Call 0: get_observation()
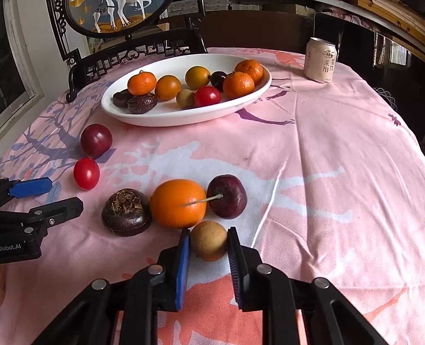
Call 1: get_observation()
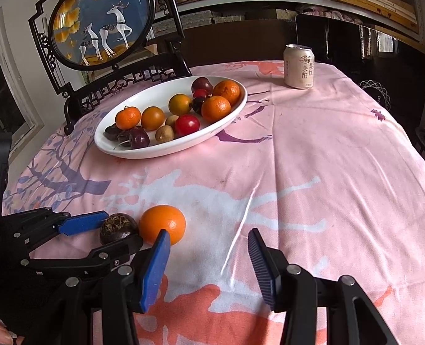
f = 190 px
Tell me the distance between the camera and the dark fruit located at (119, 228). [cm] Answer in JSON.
{"answer_cm": 15.0}
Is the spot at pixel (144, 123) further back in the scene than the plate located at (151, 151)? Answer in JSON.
{"answer": true}
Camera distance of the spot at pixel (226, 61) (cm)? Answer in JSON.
{"answer_cm": 100.9}
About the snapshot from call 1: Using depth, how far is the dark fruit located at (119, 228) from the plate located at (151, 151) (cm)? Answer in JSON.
{"answer_cm": 9.1}
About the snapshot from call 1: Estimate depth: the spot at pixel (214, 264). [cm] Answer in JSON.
{"answer_cm": 13.6}
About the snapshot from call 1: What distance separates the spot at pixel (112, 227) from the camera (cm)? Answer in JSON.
{"answer_cm": 15.1}
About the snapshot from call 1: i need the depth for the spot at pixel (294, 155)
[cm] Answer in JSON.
{"answer_cm": 20.4}
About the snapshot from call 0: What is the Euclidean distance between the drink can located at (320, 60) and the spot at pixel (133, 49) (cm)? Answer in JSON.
{"answer_cm": 44.7}
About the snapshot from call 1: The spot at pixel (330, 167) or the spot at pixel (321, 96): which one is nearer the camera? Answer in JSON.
{"answer": "spot at pixel (330, 167)"}
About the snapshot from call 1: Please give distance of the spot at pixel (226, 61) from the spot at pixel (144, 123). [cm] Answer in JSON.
{"answer_cm": 96.5}
